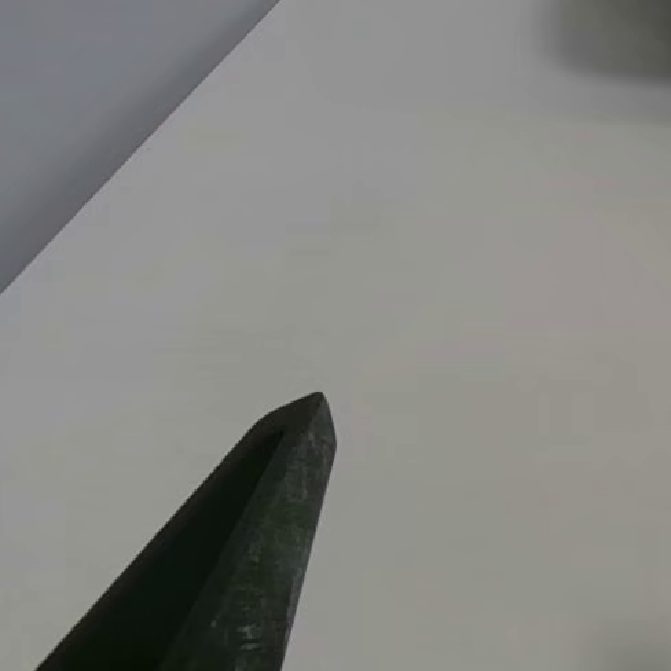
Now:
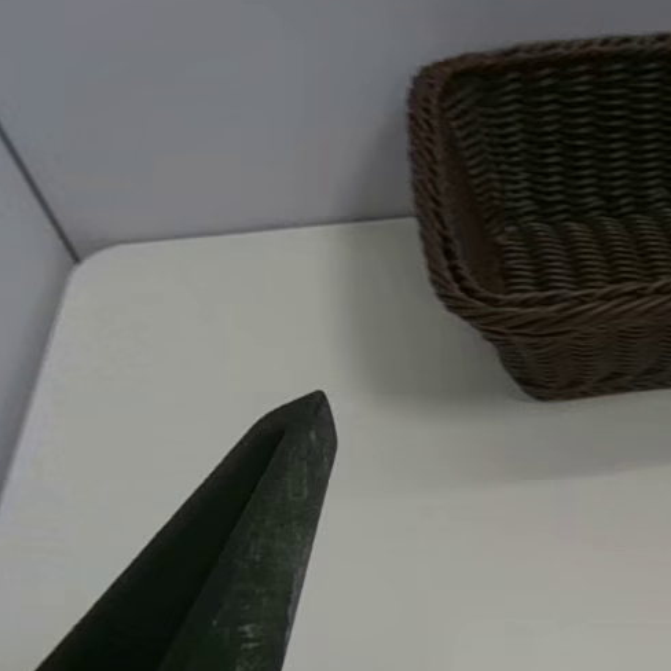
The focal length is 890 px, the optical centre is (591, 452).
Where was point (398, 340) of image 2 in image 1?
[593, 44]
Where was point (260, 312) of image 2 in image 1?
[461, 18]
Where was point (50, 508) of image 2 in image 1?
[233, 102]
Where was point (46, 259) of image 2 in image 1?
out of view
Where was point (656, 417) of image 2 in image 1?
out of view
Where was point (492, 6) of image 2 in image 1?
out of view
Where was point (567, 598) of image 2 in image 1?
out of view
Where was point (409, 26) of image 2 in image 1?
out of view
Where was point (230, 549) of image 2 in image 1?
on the gripper
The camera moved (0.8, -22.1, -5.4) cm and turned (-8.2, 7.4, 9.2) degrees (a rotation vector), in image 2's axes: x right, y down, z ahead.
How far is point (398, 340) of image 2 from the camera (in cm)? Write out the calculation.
Match in image 1: (593, 44)
Lens distortion: small
With the camera's turn undone = (593, 44) rotated by (8.2, -7.4, -9.2) degrees = (390, -114)
Shift in y = -114 - 340 = -454 px
Pixels from centre = -114 - 452 = -566 px
Depth = (focal length · move down - pixels from centre · move ahead) / shift = (890 · (-22.1) - (-566) · (-5.4)) / (-454) = (-19669 - 3056.4) / (-454) = -22725.4 / (-454) = 50.1 cm
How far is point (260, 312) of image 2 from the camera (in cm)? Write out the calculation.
Match in image 1: (461, 18)
Lens distortion: small
With the camera's turn undone = (461, 18) rotated by (8.2, -7.4, -9.2) degrees = (236, -131)
Shift in y = -131 - 312 = -443 px
Pixels from centre = -131 - 452 = -583 px
Depth = (focal length · move down - pixels from centre · move ahead) / shift = (890 · (-22.1) - (-583) · (-5.4)) / (-443) = (-19669 - 3148.2) / (-443) = -22817.2 / (-443) = 51.5 cm
